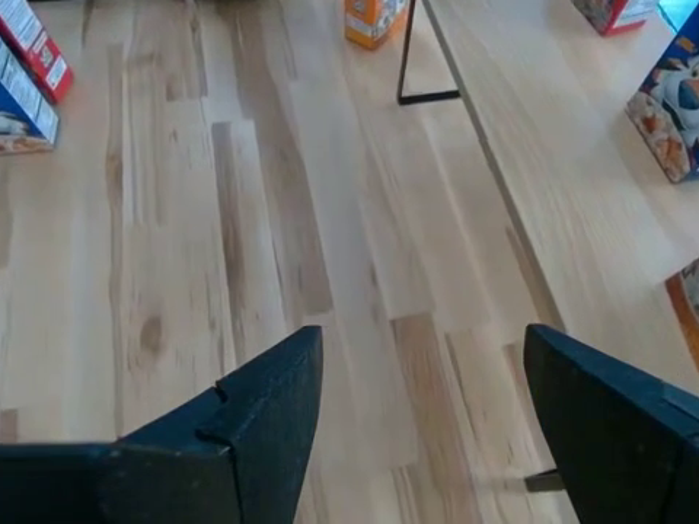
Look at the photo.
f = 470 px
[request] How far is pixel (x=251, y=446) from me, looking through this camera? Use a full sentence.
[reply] From the lens, pixel (x=251, y=446) is about 6.7 cm away.
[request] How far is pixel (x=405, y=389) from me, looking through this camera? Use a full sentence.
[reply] From the lens, pixel (x=405, y=389) is about 38.8 cm away.
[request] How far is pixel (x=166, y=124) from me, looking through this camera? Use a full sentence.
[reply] From the lens, pixel (x=166, y=124) is about 50.8 cm away.
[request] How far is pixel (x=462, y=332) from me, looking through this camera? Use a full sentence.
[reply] From the lens, pixel (x=462, y=332) is about 41.0 cm away.
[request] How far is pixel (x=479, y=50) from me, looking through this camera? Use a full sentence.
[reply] From the lens, pixel (x=479, y=50) is about 35.7 cm away.
